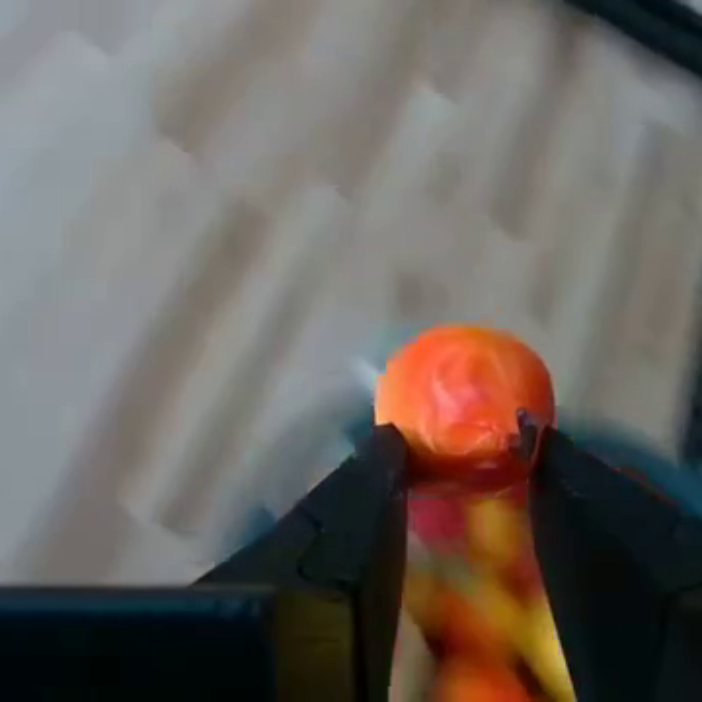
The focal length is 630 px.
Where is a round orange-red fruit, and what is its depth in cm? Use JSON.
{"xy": [465, 383], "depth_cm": 9.8}
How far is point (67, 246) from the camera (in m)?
0.425
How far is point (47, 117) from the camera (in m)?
0.450
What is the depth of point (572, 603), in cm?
8.1
